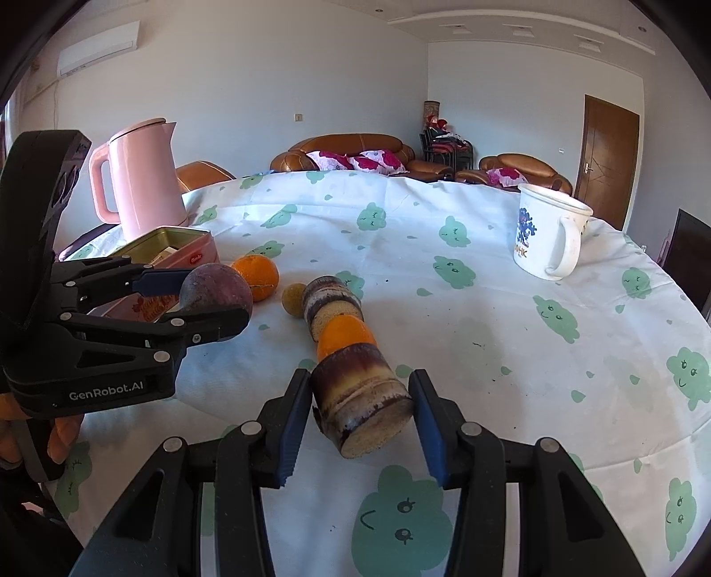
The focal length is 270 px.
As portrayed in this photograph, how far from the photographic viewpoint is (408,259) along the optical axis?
28.6cm

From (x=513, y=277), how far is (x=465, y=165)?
13.244ft

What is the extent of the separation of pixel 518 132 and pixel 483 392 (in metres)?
4.30

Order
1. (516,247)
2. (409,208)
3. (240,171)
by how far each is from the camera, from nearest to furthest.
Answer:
(516,247), (409,208), (240,171)

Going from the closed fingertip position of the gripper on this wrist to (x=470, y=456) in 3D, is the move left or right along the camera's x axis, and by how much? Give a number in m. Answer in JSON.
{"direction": "right", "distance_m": 0.031}

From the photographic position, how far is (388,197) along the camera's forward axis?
0.39 metres

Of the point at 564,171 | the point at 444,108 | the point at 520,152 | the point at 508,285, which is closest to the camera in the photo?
the point at 508,285

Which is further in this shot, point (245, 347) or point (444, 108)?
point (444, 108)

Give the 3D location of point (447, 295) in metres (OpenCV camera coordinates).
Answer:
(0.079, -0.009, 0.233)

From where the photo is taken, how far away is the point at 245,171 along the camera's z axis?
229.4 centimetres

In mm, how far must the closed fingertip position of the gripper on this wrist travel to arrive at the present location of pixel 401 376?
43

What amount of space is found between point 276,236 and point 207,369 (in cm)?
23.1

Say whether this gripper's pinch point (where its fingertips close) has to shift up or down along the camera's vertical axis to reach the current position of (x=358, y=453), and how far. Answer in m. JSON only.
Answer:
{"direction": "down", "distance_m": 0.024}

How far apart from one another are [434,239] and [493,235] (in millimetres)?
89

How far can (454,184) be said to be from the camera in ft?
1.25

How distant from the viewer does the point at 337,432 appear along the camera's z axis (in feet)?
0.30

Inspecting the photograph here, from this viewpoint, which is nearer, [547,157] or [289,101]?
[289,101]

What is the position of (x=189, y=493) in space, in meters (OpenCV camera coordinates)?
(-0.045, 0.050, 0.049)

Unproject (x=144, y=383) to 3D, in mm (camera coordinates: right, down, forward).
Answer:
(-80, 29, 76)

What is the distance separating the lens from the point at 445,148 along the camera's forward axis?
3.28m

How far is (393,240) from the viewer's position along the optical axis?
1.081 ft

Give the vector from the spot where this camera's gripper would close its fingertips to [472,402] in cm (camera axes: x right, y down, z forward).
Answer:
(6.6, 2.1, 1.6)

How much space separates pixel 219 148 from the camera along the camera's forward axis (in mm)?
1993

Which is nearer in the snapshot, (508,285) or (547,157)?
(508,285)

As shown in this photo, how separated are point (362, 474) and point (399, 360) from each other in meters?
0.08

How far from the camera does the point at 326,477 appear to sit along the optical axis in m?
0.11

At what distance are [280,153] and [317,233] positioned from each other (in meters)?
2.71
